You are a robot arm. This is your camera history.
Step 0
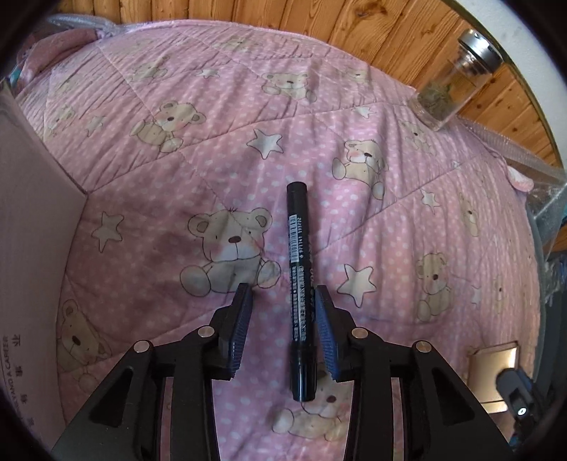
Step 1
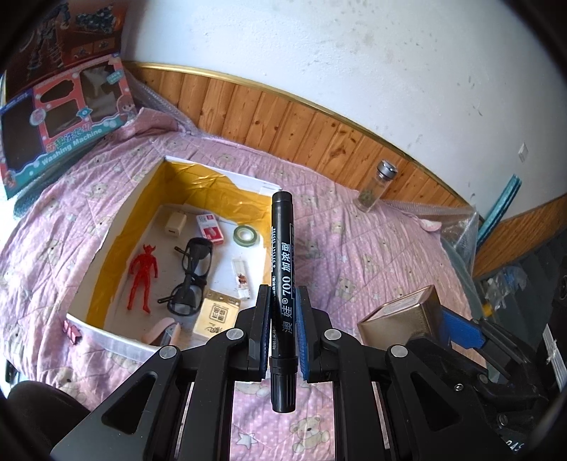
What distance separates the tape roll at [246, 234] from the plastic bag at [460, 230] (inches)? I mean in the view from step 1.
About 43.7 inches, straight-line.

